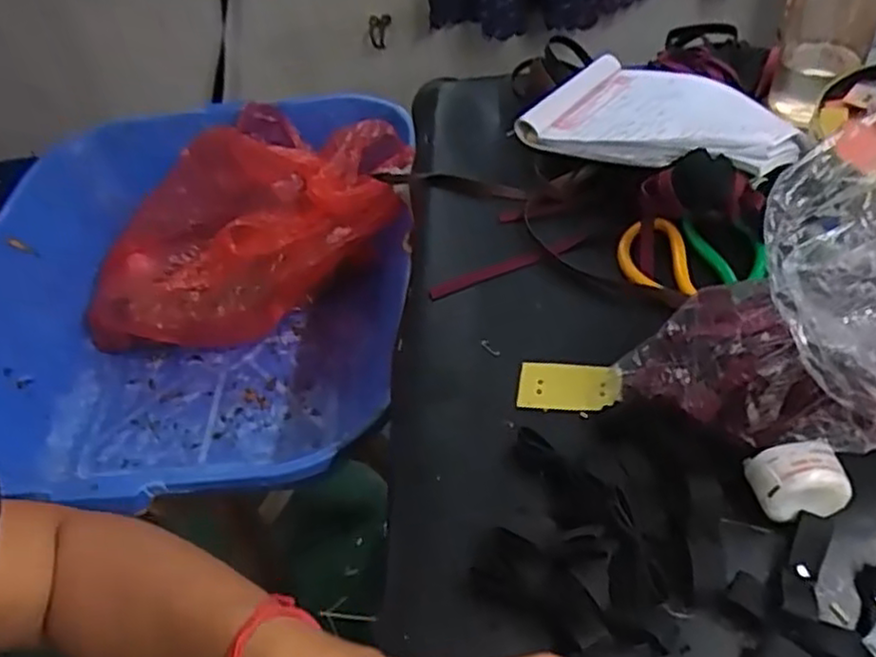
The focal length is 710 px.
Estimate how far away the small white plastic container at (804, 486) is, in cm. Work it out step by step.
Edges: (758, 502), (840, 462)
Physical size: about 5.0 cm
Size in pixels = sqrt((840 - 758)^2 + (502 - 462)^2) = 91 px
Distance from the camera = focal length * physical size / size in pixels = 710 * 5.0 / 91 = 39.0 cm
